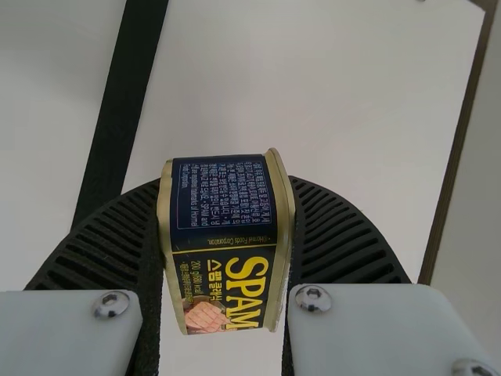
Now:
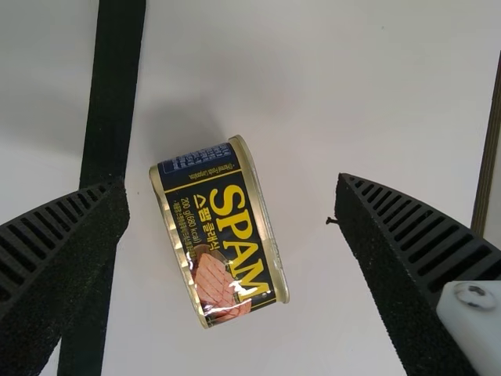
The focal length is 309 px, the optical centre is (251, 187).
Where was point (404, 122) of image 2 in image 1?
[374, 173]
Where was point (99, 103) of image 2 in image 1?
[104, 135]
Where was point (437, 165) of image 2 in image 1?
[399, 213]
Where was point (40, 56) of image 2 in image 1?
[56, 88]
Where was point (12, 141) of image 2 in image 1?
[20, 161]
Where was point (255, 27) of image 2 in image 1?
[252, 80]
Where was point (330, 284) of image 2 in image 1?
hidden
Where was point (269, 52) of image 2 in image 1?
[262, 103]
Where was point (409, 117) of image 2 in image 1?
[379, 170]
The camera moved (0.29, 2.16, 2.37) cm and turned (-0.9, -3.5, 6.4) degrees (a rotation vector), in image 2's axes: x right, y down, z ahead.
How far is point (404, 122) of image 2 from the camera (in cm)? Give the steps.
In image 1: (374, 173)
Lens distortion: small
Corrected for the turn = (374, 173) rotated by (0.9, 3.5, -6.4) degrees = (394, 153)
Shift in y = 153 - 122 = 31 px
Pixels from centre = 153 - 187 = -34 px
Depth = (focal length · move down - pixels from centre · move ahead) / shift = (309 · 2.16 - (-34) · 2.37) / 31 = (667.44 - (-80.58)) / 31 = 748.02 / 31 = 24.1 cm
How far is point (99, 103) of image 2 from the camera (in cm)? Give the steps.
In image 1: (104, 135)
Lens distortion: small
Corrected for the turn = (104, 135) rotated by (0.9, 3.5, -6.4) degrees = (121, 147)
Shift in y = 147 - 103 = 44 px
Pixels from centre = 147 - 187 = -40 px
Depth = (focal length · move down - pixels from centre · move ahead) / shift = (309 · 2.16 - (-40) · 2.37) / 44 = (667.44 - (-94.8)) / 44 = 762.24 / 44 = 17.3 cm
